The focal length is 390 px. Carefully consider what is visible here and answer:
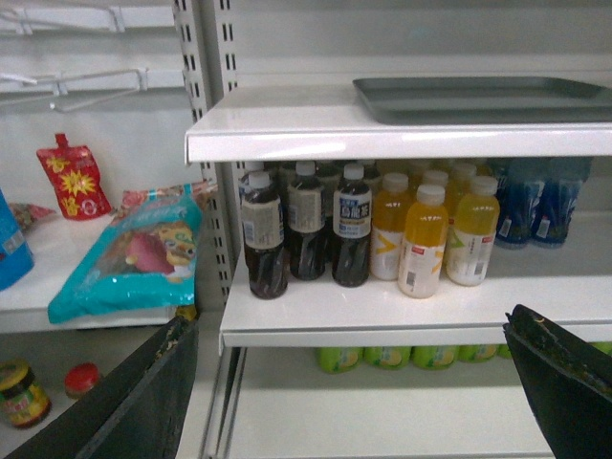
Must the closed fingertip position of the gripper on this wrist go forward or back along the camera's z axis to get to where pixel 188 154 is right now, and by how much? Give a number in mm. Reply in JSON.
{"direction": "forward", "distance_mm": 333}

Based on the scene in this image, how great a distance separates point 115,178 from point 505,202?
789 mm

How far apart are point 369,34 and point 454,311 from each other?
0.503 metres

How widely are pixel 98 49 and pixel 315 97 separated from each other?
1.330 ft

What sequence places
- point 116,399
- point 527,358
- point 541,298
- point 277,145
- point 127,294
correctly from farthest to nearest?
point 541,298, point 127,294, point 277,145, point 527,358, point 116,399

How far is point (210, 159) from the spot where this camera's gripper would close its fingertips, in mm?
376

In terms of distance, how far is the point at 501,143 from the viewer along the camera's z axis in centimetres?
43.2

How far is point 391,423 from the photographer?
71.7 centimetres

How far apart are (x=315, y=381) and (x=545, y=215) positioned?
56.5 centimetres

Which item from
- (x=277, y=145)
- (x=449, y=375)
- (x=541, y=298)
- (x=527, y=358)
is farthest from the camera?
(x=449, y=375)

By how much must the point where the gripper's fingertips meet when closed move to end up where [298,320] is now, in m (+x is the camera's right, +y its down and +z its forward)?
(-0.032, 0.109, 0.491)

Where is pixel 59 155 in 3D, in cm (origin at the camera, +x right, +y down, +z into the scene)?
(-48.1, -15.1, 72.4)

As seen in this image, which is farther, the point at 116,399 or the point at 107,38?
the point at 107,38

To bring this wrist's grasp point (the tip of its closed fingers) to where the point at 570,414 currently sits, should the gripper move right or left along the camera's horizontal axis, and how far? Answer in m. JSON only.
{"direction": "right", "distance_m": 0.044}

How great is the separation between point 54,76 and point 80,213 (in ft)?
0.850

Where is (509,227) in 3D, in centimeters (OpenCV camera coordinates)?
(37.8, -1.6, 74.4)

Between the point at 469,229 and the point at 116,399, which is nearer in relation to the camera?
the point at 116,399

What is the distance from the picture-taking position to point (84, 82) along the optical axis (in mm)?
701

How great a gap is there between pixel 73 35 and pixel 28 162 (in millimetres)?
280

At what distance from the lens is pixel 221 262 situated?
0.931 metres

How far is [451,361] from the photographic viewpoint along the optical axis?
80.6 cm

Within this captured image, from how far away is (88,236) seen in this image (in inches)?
28.56

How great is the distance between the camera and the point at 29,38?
666mm

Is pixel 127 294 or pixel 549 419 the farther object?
pixel 127 294

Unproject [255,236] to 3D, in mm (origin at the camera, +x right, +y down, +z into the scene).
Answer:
(-88, 2, 579)

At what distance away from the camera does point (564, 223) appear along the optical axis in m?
0.738

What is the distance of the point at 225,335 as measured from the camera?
579mm
